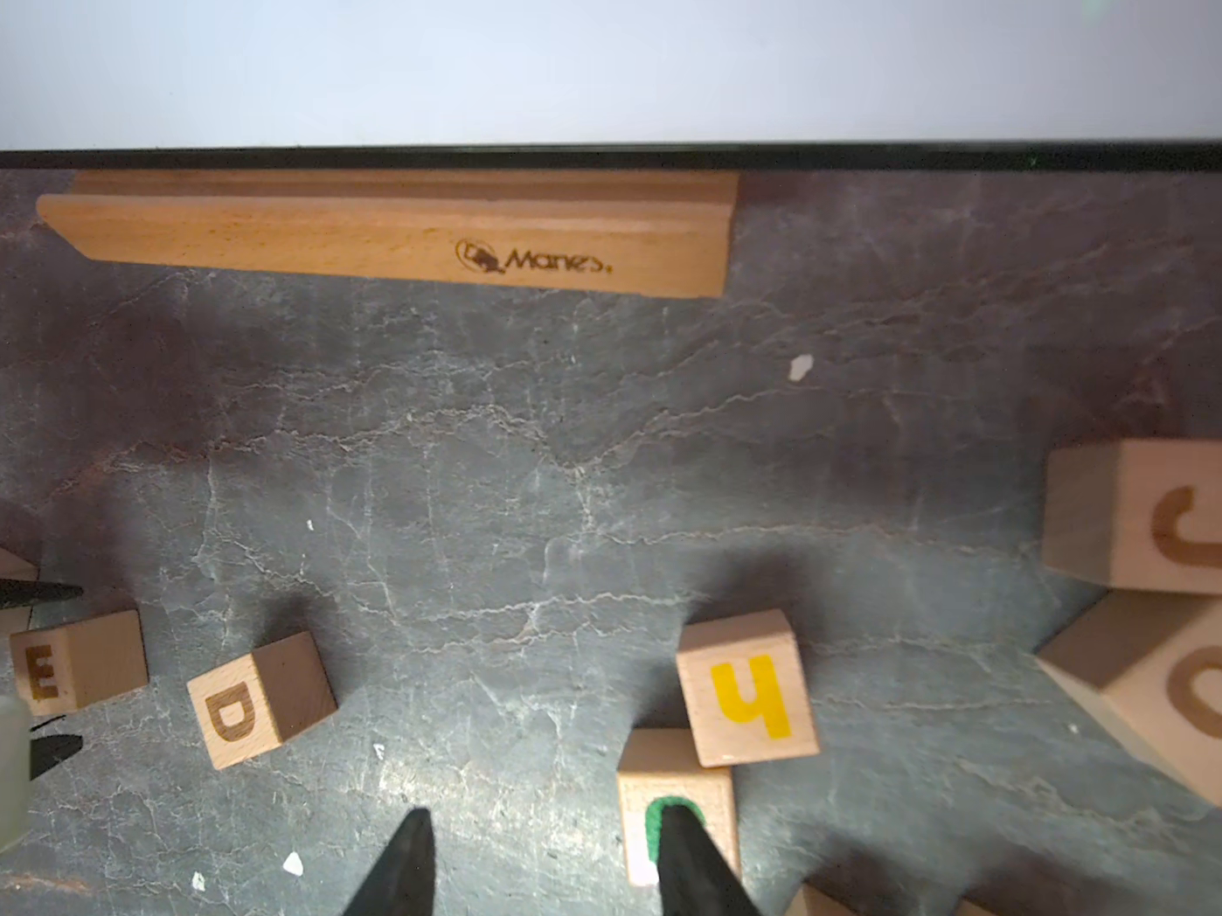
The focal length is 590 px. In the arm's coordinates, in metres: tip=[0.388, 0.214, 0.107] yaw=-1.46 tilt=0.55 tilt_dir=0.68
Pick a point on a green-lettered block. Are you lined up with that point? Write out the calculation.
Green-lettered block: pixel (666, 766)
Going straight down, the gripper lands at: (638, 686)
Gap right in the picture ≈ 0.012 m
Gap up in the picture ≈ -0.012 m
Picture right, in the arm's axes = (cos(yaw), sin(yaw)) = (cos(-1.46), sin(-1.46)) = (0.111, -0.994)
Picture up, in the arm's axes = (-sin(yaw), cos(yaw)) = (0.994, 0.111)
Move = gap right * picture right + gap up * picture up = 0.012 * (0.111, -0.994) + (-0.012) * (0.994, 0.111) = (-0.011, -0.013) m
Goal = tip + move = (0.388, 0.214) + (-0.011, -0.013) = (0.377, 0.201) m
Distance to move = sqrt((-0.011)^2 + (-0.013)^2) = 0.017 m
Lined up (within 0.02 m)? 0.017 < 0.02, so yes
